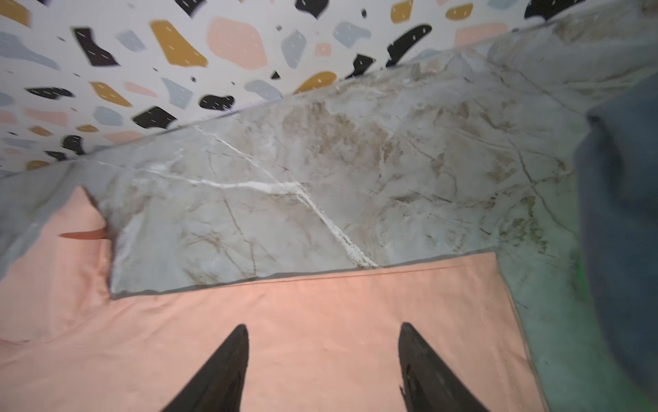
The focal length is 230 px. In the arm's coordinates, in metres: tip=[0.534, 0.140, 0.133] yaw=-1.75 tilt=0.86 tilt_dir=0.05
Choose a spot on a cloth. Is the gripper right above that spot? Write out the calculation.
Cloth: at (92, 352)
Going straight down, the gripper lands at: (355, 315)
Error right in the image ~ -0.279 m
Error up in the image ~ -0.035 m
Image right, in the arm's axes = (cos(yaw), sin(yaw)) = (cos(-1.75), sin(-1.75)) = (-0.178, -0.984)
Image up, in the arm's axes = (-sin(yaw), cos(yaw)) = (0.984, -0.178)
Move = error right * image right + error up * image up = -0.279 * (-0.178, -0.984) + (-0.035) * (0.984, -0.178) = (0.015, 0.281) m
Target = tip + move = (0.534, 0.140) + (0.015, 0.281) = (0.549, 0.421) m
Length of the move = sqrt(0.015**2 + 0.281**2) = 0.281 m
Lined up (within 0.02 m)? 0.281 >= 0.02, so no
